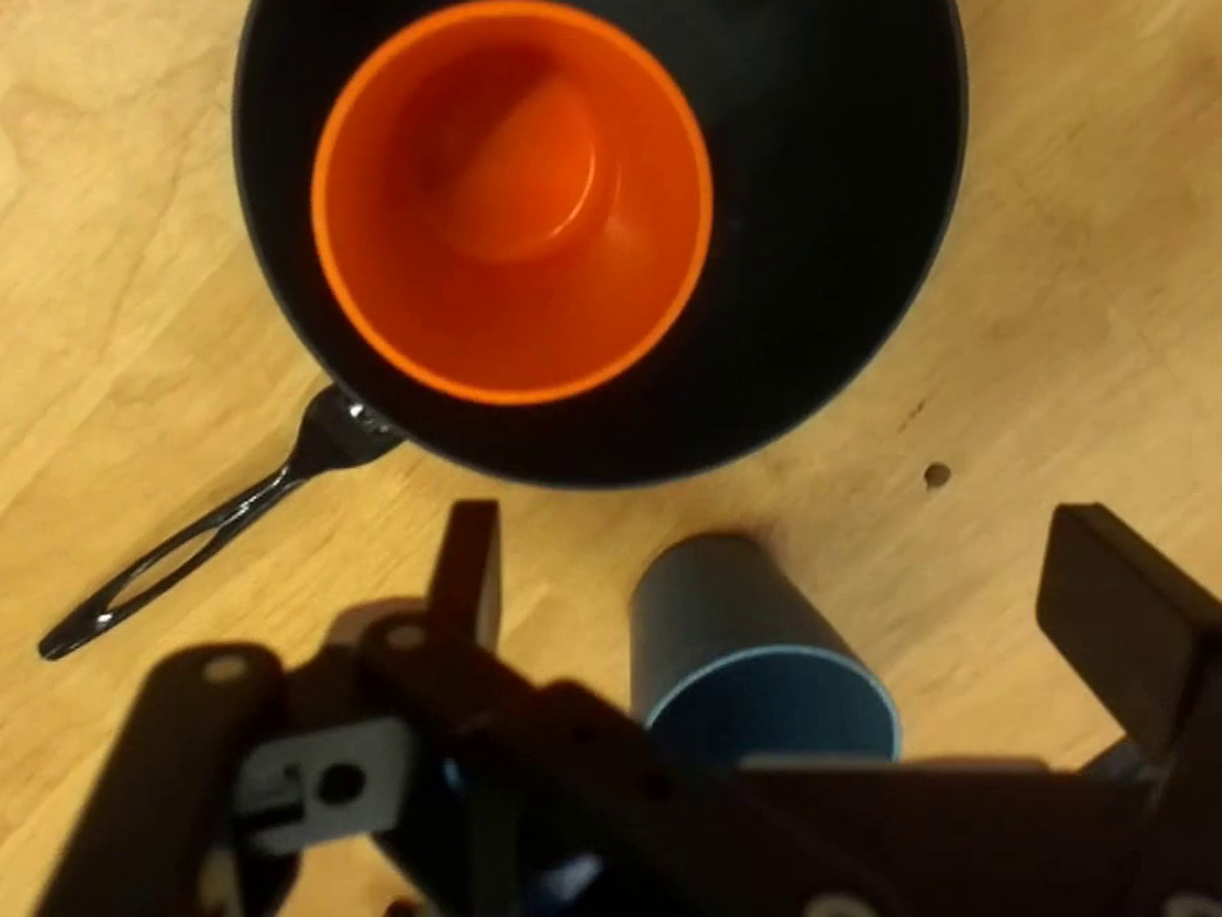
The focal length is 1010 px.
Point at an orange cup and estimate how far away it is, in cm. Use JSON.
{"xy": [511, 168], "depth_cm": 27.7}
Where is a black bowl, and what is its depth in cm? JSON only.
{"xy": [791, 17], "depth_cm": 26.8}
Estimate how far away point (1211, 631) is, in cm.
12.3
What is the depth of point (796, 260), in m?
0.290
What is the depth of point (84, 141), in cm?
28.4
